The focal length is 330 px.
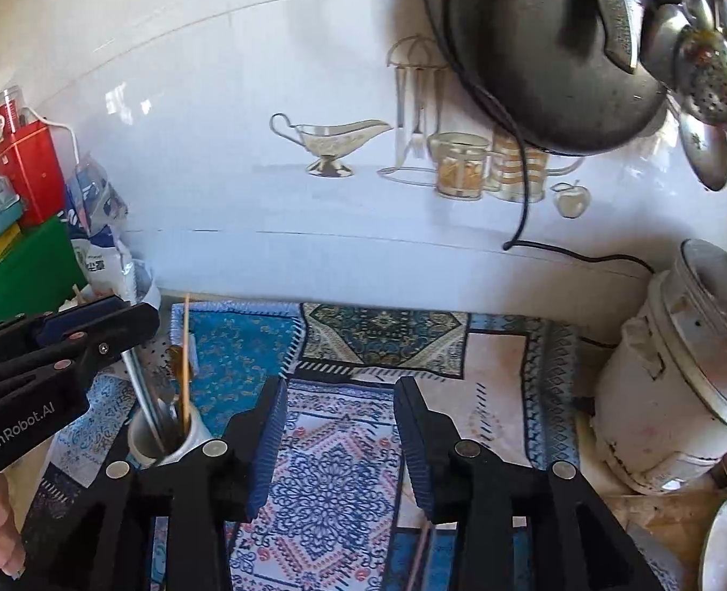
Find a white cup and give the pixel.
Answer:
(189, 443)

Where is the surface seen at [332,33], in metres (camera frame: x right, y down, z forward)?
(-0.024, -0.259, 0.251)

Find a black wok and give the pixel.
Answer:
(545, 52)

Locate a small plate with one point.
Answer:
(725,556)

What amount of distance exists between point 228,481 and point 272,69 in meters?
0.362

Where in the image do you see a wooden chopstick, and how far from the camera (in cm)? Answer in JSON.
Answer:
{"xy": [414, 572], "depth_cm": 25.2}

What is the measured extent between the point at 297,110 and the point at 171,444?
0.397m

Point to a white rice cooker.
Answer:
[690,379]

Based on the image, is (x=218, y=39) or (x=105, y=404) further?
(x=105, y=404)

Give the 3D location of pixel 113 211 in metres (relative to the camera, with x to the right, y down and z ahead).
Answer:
(-0.341, -0.120, 0.350)

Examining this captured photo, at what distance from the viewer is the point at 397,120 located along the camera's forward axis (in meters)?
0.305

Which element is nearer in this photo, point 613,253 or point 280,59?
point 280,59

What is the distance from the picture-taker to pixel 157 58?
269 mm

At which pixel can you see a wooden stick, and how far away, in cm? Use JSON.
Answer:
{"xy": [185, 361], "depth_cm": 29.0}

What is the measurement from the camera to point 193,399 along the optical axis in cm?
41.4

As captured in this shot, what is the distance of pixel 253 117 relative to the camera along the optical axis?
322 millimetres

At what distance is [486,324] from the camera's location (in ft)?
1.463

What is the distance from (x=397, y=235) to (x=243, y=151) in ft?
0.695

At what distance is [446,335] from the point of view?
18.32 inches

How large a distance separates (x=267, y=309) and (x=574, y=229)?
1.447ft

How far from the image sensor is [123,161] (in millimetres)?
370

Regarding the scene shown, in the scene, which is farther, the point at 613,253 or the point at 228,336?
the point at 228,336

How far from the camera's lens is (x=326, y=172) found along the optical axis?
0.357 meters
